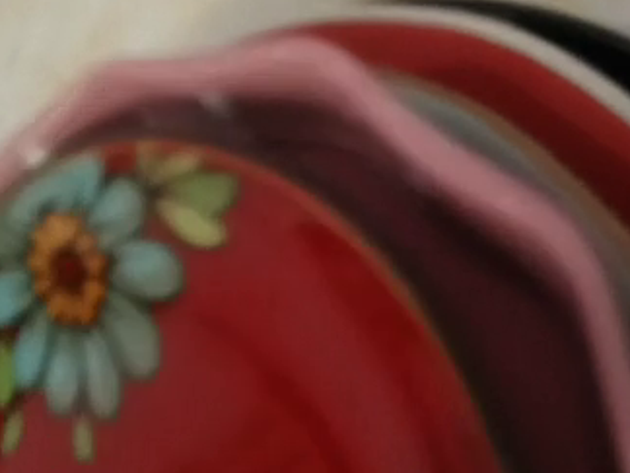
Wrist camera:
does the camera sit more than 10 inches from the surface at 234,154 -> no
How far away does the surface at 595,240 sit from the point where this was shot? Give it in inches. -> about 4.2 inches
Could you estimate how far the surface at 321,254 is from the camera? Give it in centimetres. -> about 12.0 centimetres
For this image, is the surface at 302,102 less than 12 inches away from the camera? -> yes
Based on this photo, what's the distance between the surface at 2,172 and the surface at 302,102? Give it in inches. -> about 2.9 inches
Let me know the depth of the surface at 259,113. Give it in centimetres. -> about 14.0 centimetres
